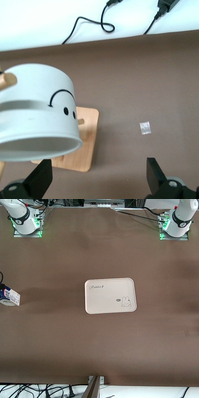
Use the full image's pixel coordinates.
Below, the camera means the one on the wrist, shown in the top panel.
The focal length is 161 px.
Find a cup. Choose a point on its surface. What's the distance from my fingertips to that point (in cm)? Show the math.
Where the fingertips would meet: at (100, 161), depth ≈ 16.4 cm
Cup: at (32, 124), depth ≈ 12.9 cm
Forward = object depth - fingertip depth = 12.9 - 16.4 = -3.5 cm
Right of the fingertips ≈ -5.2 cm
Down from the fingertips ≈ -4.4 cm
Distance = √(forward² + right² + down²) = √((-3.5)² + (-5.2)² + (-4.4)²) = 7.7 cm
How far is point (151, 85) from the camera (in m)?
0.448
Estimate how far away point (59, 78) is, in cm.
16.1
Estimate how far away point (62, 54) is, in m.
0.510
